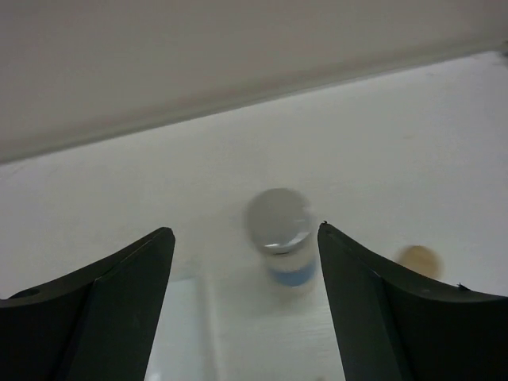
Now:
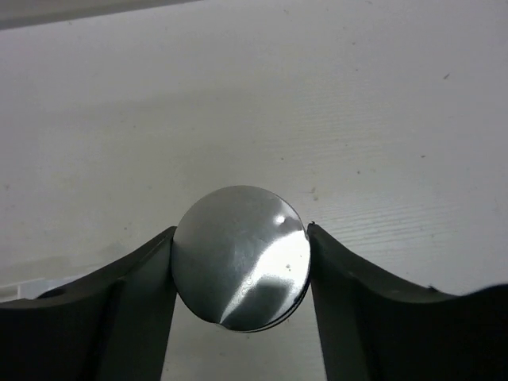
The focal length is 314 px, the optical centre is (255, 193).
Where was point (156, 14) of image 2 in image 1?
[208, 120]
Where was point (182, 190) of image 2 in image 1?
[229, 224]
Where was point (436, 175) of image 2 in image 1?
[401, 199]
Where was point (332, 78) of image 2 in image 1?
[324, 145]
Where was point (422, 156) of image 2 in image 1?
[390, 187]
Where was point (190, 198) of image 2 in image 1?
[234, 228]
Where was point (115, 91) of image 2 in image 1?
[184, 168]
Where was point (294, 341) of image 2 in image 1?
[310, 316]
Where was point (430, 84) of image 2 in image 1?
[391, 142]
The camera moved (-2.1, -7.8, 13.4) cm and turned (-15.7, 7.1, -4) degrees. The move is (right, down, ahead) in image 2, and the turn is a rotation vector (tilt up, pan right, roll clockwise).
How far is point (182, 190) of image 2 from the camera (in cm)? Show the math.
Match in image 1: (229, 224)
Lens distortion: small
With the camera's turn undone = (229, 224) rotated by (15.7, -7.1, 4) degrees = (189, 134)
Parallax in y = 134 - 190 = -56 px
Pixels from centre = 134 - 193 = -59 px
Depth = (focal length * move down - pixels from centre * move ahead) / parallax = (314 * (-7.8) - (-59) * 13.4) / (-56) = (-2449.2 - (-790.6)) / (-56) = -1658.6 / (-56) = 29.6 cm
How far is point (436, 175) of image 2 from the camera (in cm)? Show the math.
Match in image 1: (401, 199)
Lens distortion: small
With the camera's turn undone = (401, 199) rotated by (15.7, -7.1, 4) degrees = (361, 122)
Parallax in x = 361 - 436 = -75 px
Pixels from centre = 361 - 255 = 106 px
Depth = (focal length * move right - pixels from centre * move ahead) / parallax = (314 * (-2.1) - 106 * 13.4) / (-75) = (-659.4 - 1420.4) / (-75) = -2079.8 / (-75) = 27.7 cm
